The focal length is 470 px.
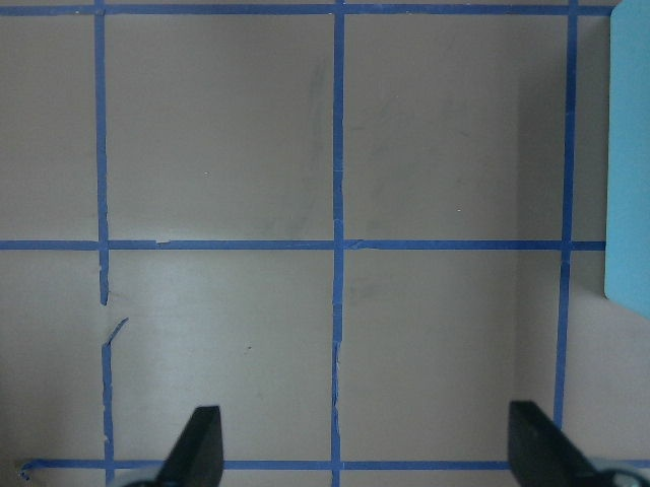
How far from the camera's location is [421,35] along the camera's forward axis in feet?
1.562

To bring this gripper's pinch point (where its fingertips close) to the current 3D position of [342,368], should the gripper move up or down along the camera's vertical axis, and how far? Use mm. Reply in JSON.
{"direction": "down", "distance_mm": 77}

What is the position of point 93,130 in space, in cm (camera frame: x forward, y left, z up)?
(48.2, 24.4, 11.3)

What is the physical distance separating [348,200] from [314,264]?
76mm

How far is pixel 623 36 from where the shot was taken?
458mm

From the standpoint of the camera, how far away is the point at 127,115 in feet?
1.578

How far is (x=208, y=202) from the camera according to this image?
48.8 centimetres

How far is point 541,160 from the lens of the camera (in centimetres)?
48.7

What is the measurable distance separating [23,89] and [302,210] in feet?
1.018

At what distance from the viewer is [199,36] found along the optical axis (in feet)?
1.559

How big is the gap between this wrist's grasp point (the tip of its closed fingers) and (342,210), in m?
0.342

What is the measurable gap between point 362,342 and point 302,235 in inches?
5.13

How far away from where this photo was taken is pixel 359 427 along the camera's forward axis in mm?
507

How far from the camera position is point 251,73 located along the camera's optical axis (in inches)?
18.84

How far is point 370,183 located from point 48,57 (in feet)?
1.157

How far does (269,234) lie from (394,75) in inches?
8.19

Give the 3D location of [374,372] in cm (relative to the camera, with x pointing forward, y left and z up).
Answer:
(50.3, -4.6, -14.2)

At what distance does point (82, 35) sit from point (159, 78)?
8.9 cm

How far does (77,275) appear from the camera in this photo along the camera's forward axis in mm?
493

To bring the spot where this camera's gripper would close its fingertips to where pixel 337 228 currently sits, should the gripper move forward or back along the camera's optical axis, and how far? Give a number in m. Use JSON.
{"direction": "forward", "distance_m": 0.332}

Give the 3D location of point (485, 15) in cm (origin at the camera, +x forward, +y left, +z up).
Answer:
(47.5, -15.7, 22.8)

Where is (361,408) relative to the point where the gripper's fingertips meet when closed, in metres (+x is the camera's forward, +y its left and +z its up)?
(0.346, -0.021, -0.121)
